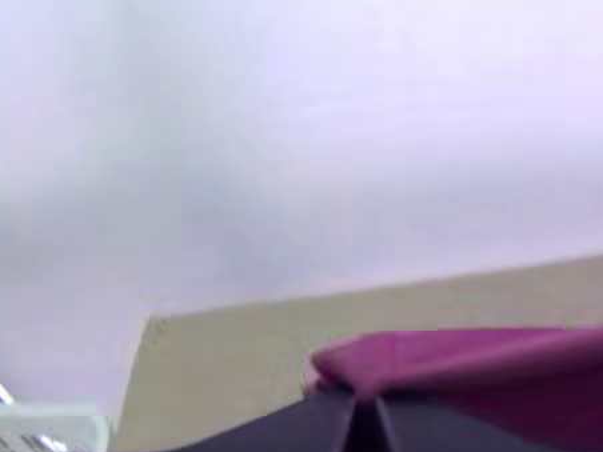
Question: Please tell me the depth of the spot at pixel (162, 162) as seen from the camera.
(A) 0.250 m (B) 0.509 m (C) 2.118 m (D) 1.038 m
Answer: (B) 0.509 m

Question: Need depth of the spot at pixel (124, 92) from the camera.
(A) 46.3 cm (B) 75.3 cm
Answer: (A) 46.3 cm

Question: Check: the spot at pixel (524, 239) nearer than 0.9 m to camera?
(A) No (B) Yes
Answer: (B) Yes

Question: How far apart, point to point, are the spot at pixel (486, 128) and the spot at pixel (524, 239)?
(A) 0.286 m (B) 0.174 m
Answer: (B) 0.174 m

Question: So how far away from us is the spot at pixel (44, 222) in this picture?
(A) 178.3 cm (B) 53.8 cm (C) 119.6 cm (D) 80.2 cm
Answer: (B) 53.8 cm

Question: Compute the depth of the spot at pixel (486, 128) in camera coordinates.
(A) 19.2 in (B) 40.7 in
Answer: (A) 19.2 in

